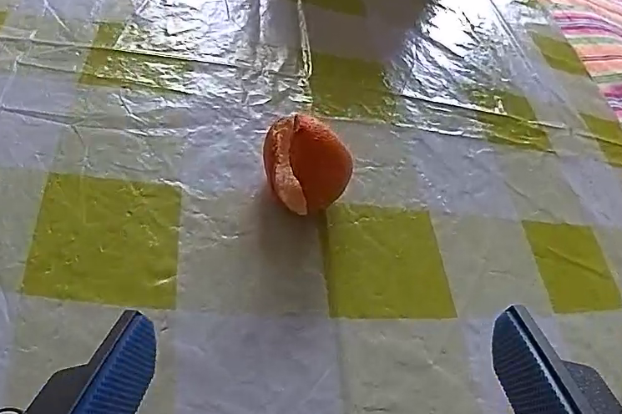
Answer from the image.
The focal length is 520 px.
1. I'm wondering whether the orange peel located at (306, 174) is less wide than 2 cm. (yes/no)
no
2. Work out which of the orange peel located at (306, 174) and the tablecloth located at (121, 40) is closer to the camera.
the orange peel
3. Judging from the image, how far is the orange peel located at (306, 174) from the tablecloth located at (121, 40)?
13.9 cm
